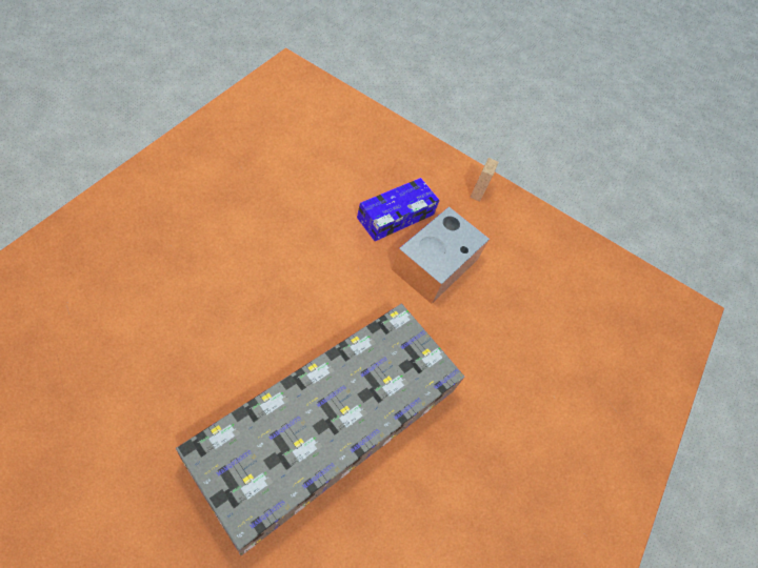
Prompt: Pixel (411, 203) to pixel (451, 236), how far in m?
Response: 0.07m

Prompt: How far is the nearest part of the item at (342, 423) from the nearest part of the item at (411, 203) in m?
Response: 0.11m

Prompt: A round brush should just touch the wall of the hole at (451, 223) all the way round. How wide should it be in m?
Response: 0.02m

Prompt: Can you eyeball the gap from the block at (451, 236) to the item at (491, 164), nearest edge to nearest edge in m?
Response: 0.07m

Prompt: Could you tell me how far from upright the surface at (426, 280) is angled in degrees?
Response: 1°

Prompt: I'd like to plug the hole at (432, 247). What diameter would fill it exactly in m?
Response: 0.03m

